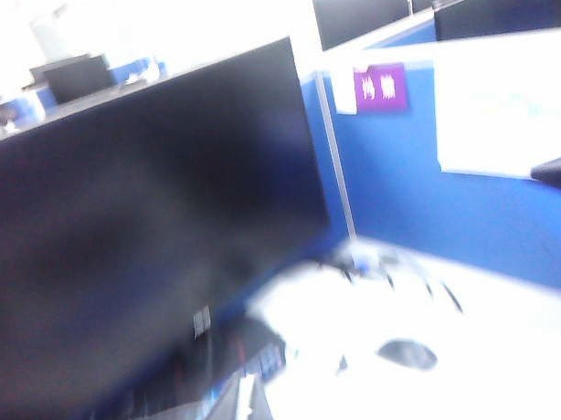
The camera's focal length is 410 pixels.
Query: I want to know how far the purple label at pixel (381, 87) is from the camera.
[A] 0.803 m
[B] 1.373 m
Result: A
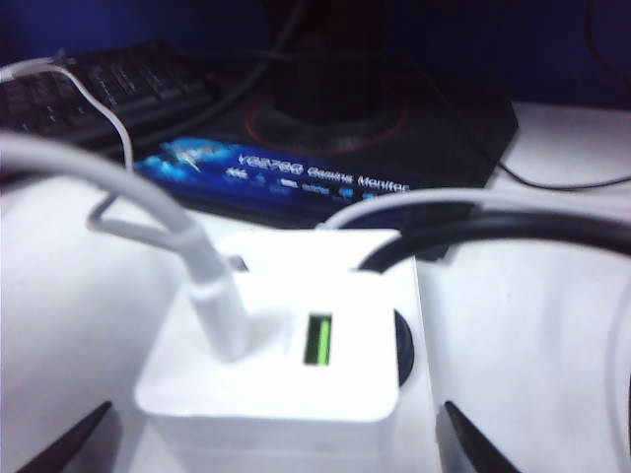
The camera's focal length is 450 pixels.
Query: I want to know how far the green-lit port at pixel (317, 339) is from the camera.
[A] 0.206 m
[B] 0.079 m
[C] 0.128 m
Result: B
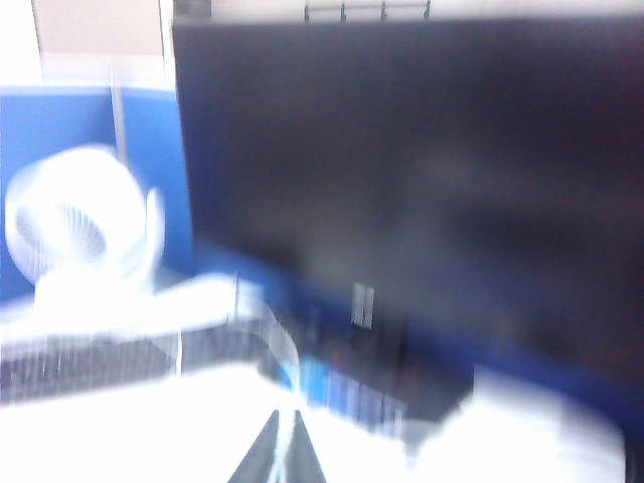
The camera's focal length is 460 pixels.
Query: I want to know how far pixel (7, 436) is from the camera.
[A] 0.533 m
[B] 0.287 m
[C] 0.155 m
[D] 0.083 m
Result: A
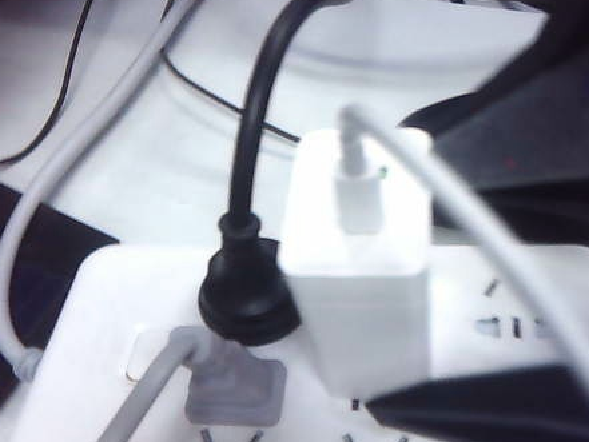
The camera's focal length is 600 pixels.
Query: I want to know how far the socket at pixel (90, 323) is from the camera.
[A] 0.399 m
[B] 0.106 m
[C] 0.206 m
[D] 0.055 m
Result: C
